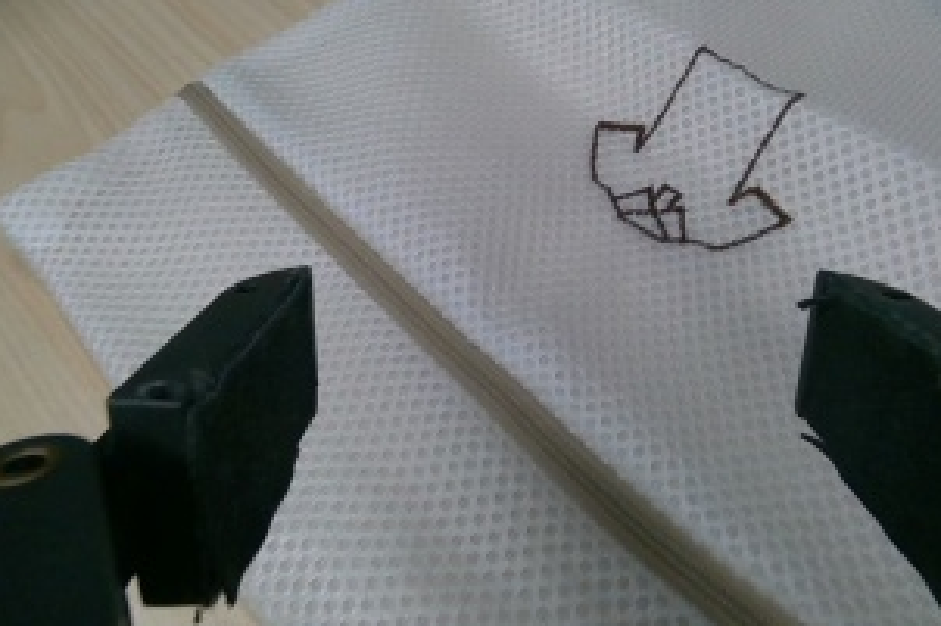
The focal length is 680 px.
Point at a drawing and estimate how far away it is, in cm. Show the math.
Location: (699, 213)
Edge pixels: (592, 138), (763, 154)
Apparent span = sqrt((763 - 592)^2 + (154 - 138)^2) = 172 px
True span: about 5.0 cm
Depth = focal length * true span / apparent span = 680 * 5.0 / 172 = 19.8 cm
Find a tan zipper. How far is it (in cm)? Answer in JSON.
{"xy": [724, 596], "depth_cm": 13.5}
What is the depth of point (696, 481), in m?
0.147
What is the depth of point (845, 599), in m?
0.133
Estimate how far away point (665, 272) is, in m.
0.182
